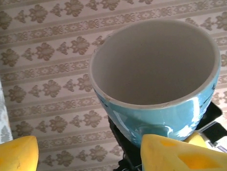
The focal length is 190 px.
- Before approaching the mug located at [155, 72], how far must I move horizontally and vertically to be lined up? A rough figure will do.
- Move 56 mm to the right and 3 mm up to align with the mug located at [155, 72].
